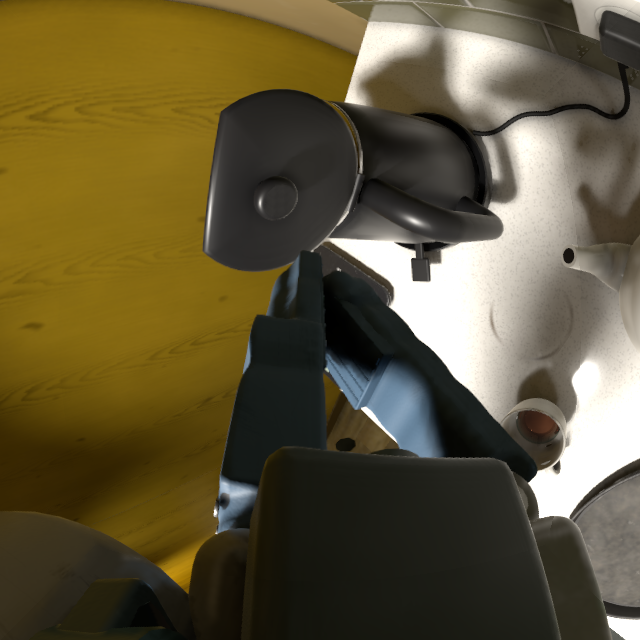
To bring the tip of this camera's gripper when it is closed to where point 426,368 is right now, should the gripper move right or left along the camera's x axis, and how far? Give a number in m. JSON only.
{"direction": "right", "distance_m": 0.034}

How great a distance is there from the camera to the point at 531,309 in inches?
13.20

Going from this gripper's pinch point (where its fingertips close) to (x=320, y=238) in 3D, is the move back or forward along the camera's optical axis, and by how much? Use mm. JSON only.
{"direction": "forward", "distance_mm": 76}

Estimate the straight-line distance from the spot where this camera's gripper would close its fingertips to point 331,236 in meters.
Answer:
0.139

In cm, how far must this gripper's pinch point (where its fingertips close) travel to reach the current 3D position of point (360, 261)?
37.4

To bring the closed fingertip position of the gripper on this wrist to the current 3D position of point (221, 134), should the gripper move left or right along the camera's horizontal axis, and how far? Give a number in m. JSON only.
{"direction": "left", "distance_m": 0.047}

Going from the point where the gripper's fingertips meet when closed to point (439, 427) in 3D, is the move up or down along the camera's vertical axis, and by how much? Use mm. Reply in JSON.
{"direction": "down", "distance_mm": 46}

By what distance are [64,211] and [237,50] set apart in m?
0.443

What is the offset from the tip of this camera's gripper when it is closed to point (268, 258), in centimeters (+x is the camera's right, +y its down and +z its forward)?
(-3.1, -2.4, 6.0)

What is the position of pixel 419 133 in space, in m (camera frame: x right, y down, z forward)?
(0.090, -0.168, 0.259)

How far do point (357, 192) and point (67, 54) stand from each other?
0.539 meters

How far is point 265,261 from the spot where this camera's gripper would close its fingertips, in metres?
0.072

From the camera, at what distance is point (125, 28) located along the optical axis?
326 mm

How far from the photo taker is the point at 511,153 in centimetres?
30.1

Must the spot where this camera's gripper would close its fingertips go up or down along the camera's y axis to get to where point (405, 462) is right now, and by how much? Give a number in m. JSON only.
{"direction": "down", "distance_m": 0.031}

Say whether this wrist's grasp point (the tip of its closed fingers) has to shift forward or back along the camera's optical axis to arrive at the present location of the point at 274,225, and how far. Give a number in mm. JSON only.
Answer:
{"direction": "forward", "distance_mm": 43}

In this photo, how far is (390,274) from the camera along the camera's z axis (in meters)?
0.475

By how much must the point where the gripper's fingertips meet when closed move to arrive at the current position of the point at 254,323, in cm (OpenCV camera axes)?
(-1.6, 1.7, -6.0)

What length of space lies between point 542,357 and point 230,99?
0.690 m

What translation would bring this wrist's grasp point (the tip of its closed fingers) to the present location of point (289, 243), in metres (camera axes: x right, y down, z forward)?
(-0.017, -0.034, 0.060)
